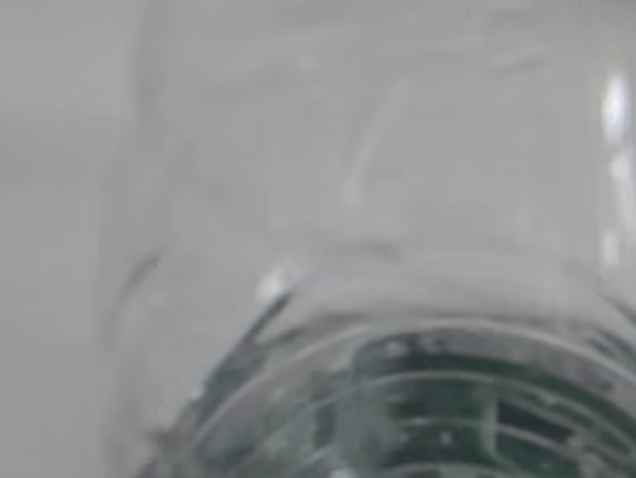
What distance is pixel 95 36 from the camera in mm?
459

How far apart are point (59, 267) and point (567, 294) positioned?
144 mm

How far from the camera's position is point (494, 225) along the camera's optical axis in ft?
1.030

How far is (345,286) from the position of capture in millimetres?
289

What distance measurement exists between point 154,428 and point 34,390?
0.111 ft

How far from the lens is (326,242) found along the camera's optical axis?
0.309 metres

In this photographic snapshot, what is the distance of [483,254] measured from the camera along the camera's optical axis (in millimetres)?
301

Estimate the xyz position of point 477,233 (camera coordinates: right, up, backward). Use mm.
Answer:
(48, 2, -310)

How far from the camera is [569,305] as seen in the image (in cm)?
28.0

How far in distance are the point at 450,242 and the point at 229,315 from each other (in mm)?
71

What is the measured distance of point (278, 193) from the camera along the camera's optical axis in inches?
13.03

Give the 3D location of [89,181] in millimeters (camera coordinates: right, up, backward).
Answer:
(-74, 19, -347)

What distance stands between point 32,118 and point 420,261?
169 mm

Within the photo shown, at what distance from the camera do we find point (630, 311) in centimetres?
27.7

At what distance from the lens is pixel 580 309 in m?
0.278

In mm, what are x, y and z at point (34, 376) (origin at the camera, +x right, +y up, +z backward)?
(-69, -34, -262)
